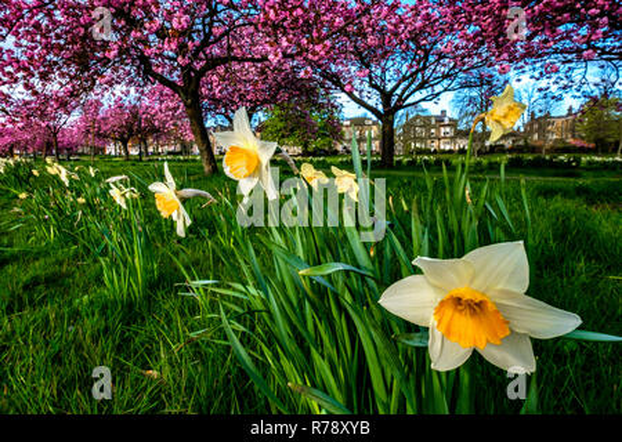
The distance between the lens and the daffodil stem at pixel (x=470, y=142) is 329mm.
